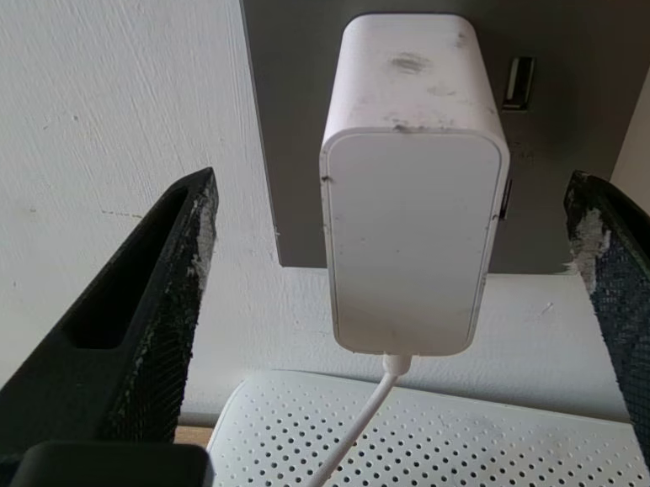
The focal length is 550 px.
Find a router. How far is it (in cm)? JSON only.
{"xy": [482, 446], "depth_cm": 20.4}
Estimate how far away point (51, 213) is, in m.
0.163
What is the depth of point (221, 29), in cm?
12.1
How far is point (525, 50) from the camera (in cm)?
11.0
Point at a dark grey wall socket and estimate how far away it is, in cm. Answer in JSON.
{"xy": [295, 68], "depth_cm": 11.6}
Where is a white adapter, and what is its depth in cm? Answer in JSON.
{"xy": [412, 236], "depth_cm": 9.1}
